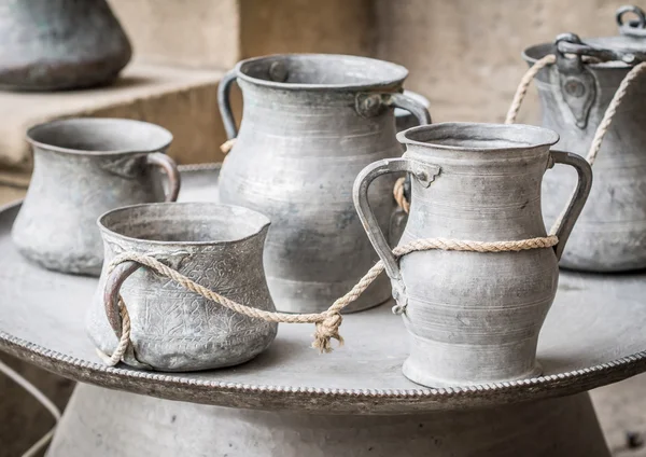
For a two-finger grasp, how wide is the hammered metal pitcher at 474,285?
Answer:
0.20 m
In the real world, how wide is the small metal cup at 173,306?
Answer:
0.14 m
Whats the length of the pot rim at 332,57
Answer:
0.15 m
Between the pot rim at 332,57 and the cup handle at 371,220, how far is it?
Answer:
0.29 m
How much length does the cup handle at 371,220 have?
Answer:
0.12 m
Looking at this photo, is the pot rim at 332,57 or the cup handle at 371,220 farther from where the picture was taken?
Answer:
the pot rim
